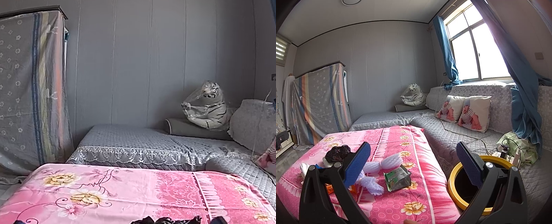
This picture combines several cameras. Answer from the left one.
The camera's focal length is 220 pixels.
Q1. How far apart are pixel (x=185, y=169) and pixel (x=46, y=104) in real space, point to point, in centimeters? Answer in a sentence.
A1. A string stretched from pixel (x=185, y=169) to pixel (x=46, y=104) would measure 129.3cm.

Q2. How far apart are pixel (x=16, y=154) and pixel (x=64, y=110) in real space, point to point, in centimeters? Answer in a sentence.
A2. A string stretched from pixel (x=16, y=154) to pixel (x=64, y=110) would measure 62.6cm.

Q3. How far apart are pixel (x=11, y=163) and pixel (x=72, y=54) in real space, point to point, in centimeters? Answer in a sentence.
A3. A string stretched from pixel (x=11, y=163) to pixel (x=72, y=54) would measure 132.4cm.

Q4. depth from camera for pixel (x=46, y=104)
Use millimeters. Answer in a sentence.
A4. Looking through the camera, pixel (x=46, y=104) is about 1855mm away.

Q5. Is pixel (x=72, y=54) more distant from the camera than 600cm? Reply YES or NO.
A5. NO

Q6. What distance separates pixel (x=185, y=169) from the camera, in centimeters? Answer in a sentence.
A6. Pixel (x=185, y=169) lies at roughly 152.5cm from the camera.

